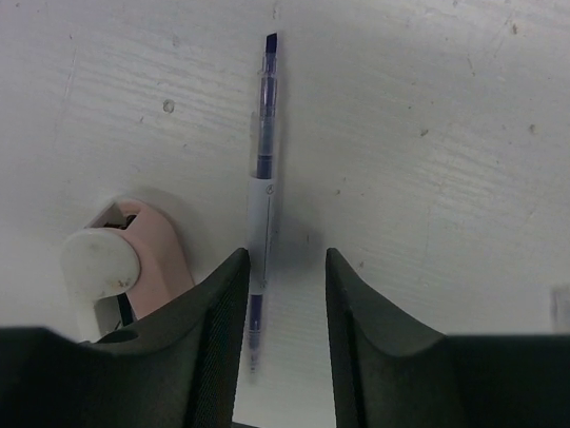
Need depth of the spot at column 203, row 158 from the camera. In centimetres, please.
about 14.7 cm
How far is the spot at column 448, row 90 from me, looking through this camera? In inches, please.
about 5.1 in
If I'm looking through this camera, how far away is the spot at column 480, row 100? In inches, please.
about 5.1 in
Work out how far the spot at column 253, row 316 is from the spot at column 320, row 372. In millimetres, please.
about 42 mm
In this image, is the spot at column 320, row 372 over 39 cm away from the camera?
no
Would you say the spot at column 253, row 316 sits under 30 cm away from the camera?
yes
